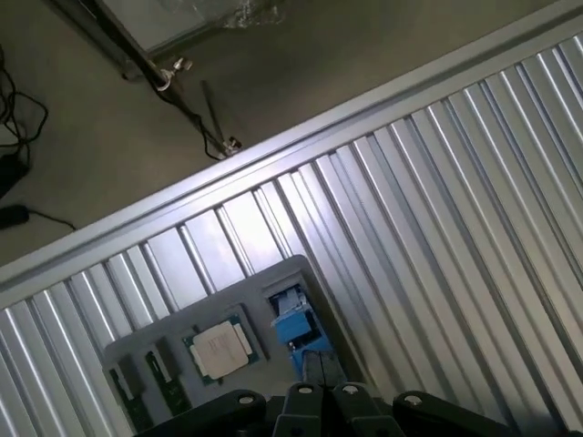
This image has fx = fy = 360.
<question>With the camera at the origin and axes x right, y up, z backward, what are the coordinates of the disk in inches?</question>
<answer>(0.1, -1.9, -6.8)</answer>
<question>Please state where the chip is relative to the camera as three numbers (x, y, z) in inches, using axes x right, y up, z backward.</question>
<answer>(-2.4, -4.4, -12.2)</answer>
